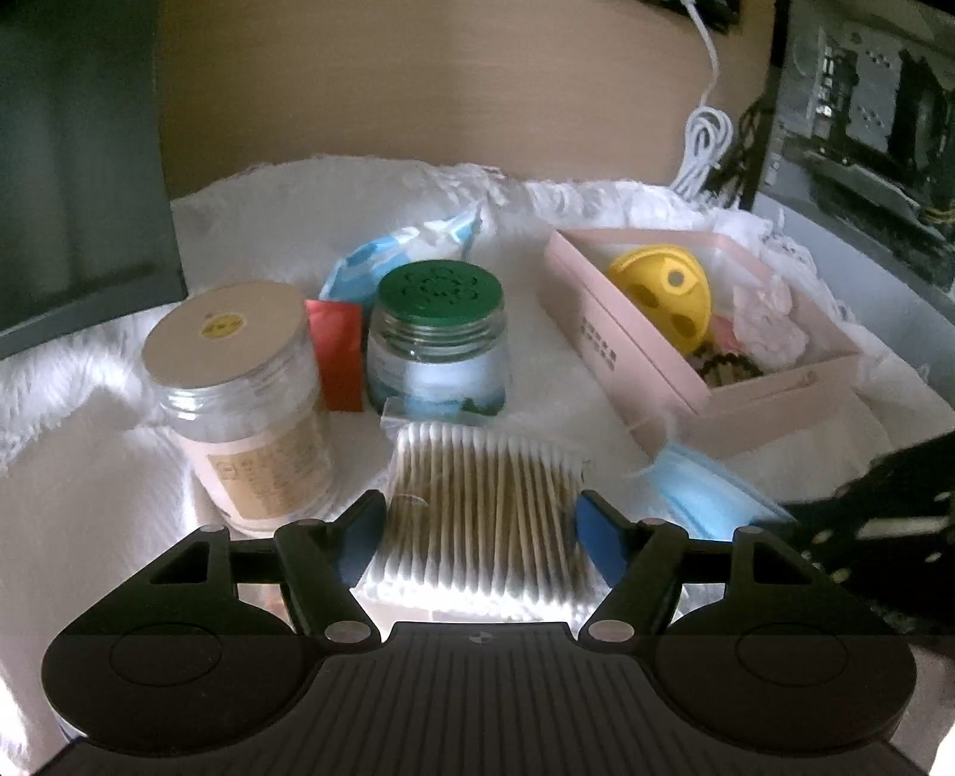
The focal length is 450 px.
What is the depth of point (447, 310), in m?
0.215
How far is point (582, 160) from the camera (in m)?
0.400
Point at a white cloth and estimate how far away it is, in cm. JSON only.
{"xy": [97, 489], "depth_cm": 19.1}
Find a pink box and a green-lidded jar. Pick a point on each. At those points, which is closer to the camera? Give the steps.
Pink box: pixel (658, 394), depth ≈ 24.0 cm
Green-lidded jar: pixel (436, 338), depth ≈ 21.3 cm
Comparison: 21.3 < 24.0
Closer: green-lidded jar
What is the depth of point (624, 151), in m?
0.406
